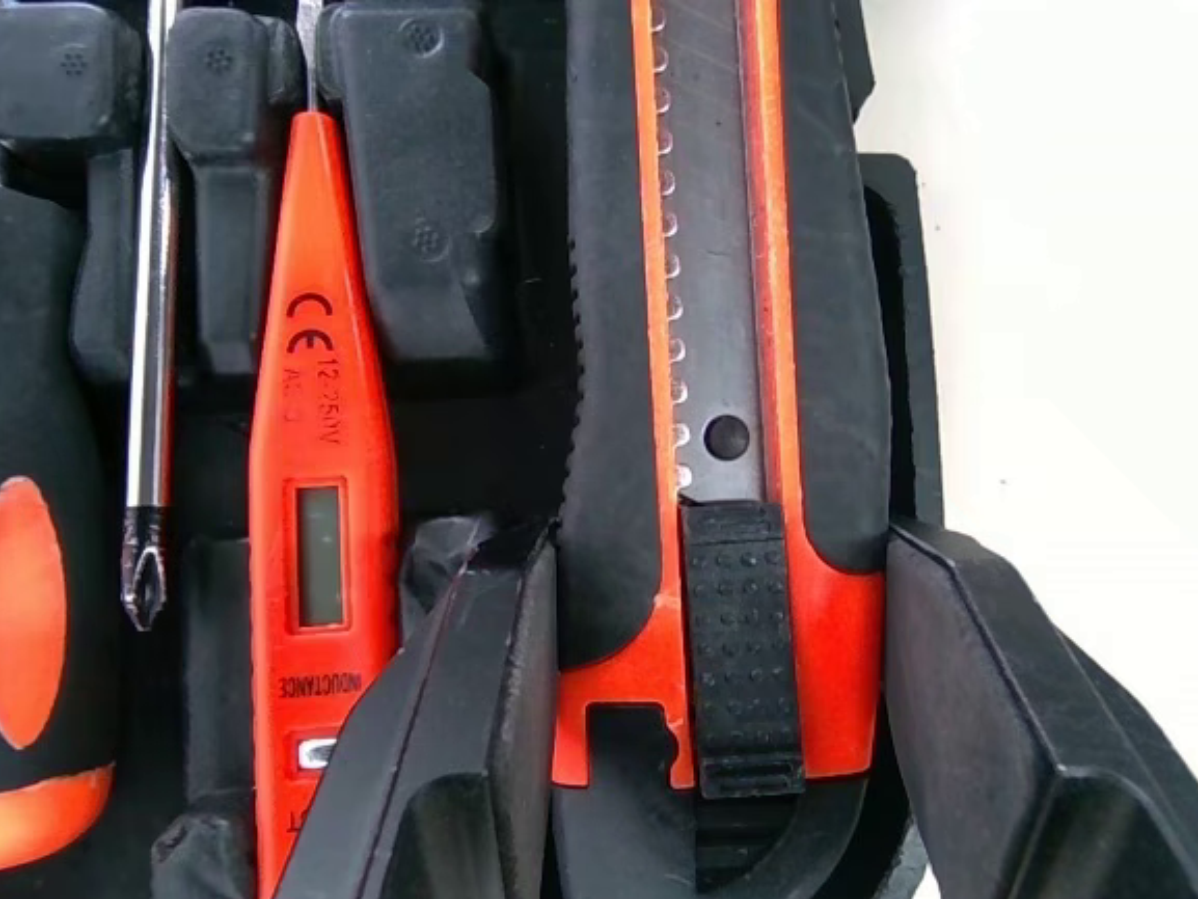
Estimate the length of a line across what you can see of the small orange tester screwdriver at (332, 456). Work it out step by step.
Real size ≈ 1.7 cm
Edge pixels: (249, 458), (392, 456)
Size in the image = √((392 - 249)² + (458 - 456)²) = 143 px
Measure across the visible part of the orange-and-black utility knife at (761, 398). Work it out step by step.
Real size ≈ 3.7 cm
Edge pixels: (582, 396), (887, 401)
Size in the image = √((887 - 582)² + (401 - 396)²) = 305 px
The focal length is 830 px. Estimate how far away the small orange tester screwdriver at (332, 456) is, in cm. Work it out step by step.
Distance from the camera = focal length · real size / size in the image = 830 · 1.7 / 143 = 9.9 cm
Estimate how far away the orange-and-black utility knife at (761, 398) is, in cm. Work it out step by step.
Distance from the camera = focal length · real size / size in the image = 830 · 3.7 / 305 = 10.1 cm
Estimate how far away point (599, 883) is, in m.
0.095
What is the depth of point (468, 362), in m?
0.108
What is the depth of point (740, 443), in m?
0.100
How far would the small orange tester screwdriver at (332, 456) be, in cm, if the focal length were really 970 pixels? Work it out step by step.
Distance from the camera = focal length · real size / size in the image = 970 · 1.7 / 143 = 11.5 cm
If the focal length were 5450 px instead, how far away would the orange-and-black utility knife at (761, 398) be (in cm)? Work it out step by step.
Distance from the camera = focal length · real size / size in the image = 5450 · 3.7 / 305 = 66.1 cm
